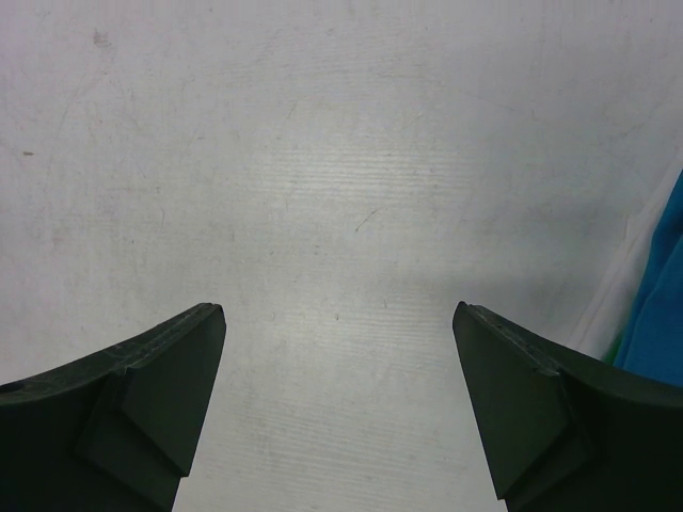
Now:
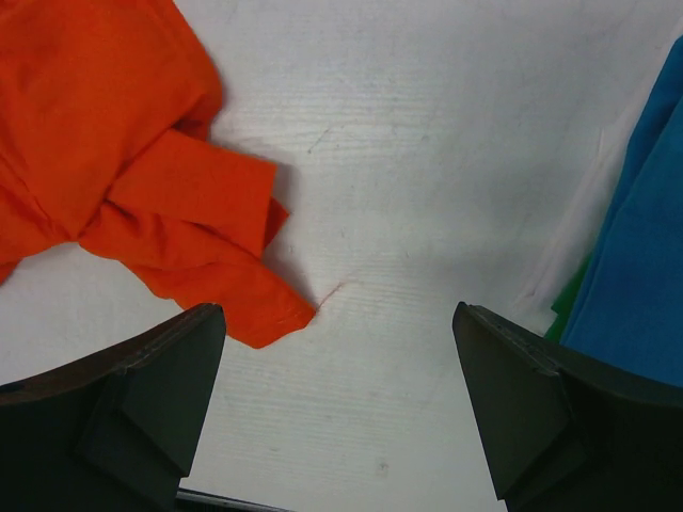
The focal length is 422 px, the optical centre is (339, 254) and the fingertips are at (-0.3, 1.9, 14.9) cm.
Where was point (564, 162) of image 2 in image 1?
[593, 246]
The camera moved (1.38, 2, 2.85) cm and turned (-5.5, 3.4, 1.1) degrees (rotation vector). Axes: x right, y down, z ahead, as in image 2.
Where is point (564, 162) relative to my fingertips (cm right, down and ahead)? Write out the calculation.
Match in image 1: (593, 246)
Lens distortion: small
With the camera's turn undone = (593, 246) rotated by (5.5, -3.4, -1.1) degrees = (561, 202)
Disparity in y = 202 − 162 = 40 px
Pixels from centre = 202 − 254 = -52 px
Depth = (focal length × move down − pixels from centre × move ahead) ÷ disparity = (422 × 2 − (-52) × 2.85) ÷ 40 = (844 − (-148.2)) ÷ 40 = 992.2 ÷ 40 = 24.8 cm
Right of the camera ≈ 13.4 cm
Down from the camera ≈ -5.5 cm
From the fingertips = (right, down, depth) − fingertips = (13.4, -5.5, 24.8) − (-0.3, 1.9, 14.9) = (13.7, -7.4, 9.9) cm
Is that point where the fingertips would close? no
